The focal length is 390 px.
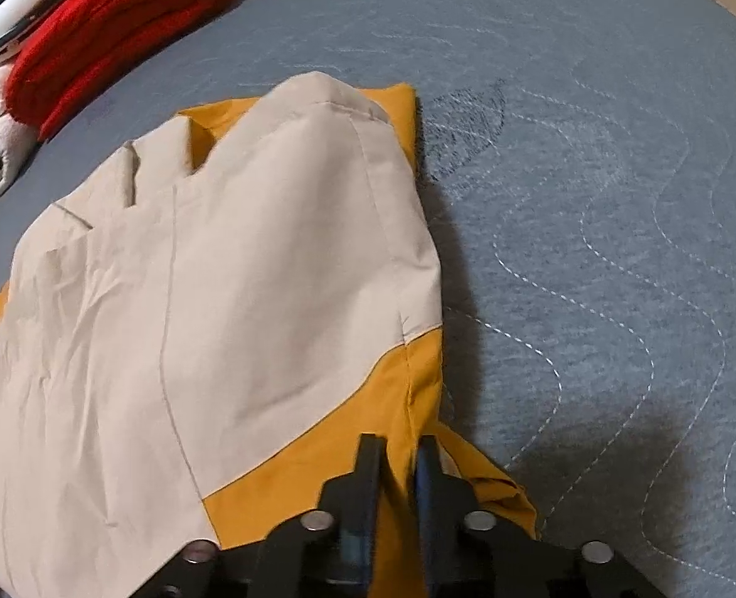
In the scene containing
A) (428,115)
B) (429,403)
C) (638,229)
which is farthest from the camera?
(428,115)

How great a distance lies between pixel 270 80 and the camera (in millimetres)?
359

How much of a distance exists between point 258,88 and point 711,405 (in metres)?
0.460

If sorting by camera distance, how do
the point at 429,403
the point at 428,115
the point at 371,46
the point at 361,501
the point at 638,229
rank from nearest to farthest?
the point at 361,501, the point at 429,403, the point at 638,229, the point at 428,115, the point at 371,46

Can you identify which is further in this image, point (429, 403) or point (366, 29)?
point (366, 29)

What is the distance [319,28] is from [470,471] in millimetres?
486

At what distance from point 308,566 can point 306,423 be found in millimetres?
85

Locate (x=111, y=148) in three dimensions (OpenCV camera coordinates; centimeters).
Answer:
(-36.6, -22.5, 43.8)

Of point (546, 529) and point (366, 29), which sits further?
point (366, 29)

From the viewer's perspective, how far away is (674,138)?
203 millimetres

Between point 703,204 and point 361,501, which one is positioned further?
point 703,204

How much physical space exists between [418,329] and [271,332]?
0.061 metres

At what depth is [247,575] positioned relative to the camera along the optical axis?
2.50 inches

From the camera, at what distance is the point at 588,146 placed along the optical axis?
0.718 feet

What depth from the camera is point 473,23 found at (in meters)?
0.315

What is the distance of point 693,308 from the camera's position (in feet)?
0.523

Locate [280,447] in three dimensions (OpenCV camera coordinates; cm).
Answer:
(-3.7, 5.9, 14.8)

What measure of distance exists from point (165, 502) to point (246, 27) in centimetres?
62.1

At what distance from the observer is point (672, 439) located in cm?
13.8

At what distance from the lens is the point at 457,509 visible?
82mm

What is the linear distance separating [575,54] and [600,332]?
266 mm

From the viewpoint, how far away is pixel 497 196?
0.221 metres

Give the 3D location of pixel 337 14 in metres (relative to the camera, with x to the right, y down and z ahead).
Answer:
(-0.046, -0.368, 0.400)
